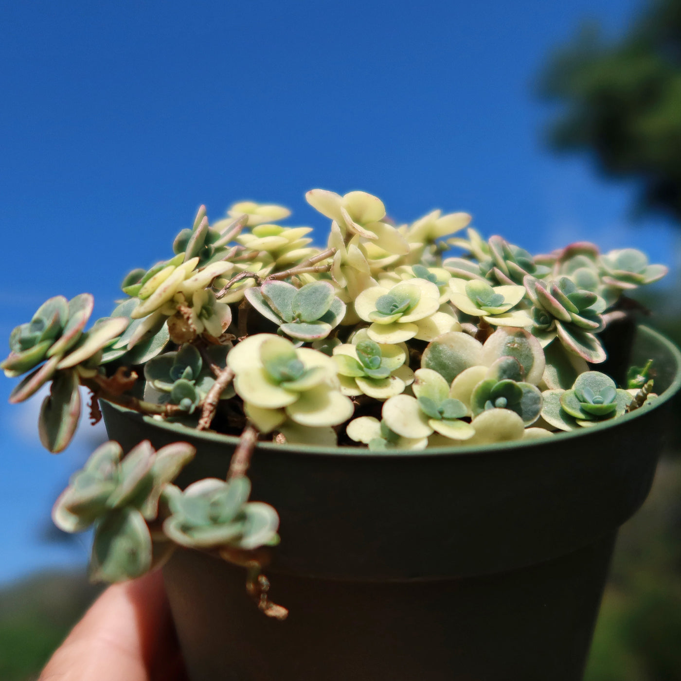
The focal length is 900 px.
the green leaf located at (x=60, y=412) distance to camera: 160 millimetres.
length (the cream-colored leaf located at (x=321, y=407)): 11 millimetres.
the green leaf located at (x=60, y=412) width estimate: 7 millimetres.
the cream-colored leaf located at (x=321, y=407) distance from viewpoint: 152 millimetres.
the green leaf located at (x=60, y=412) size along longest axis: 15 millimetres.
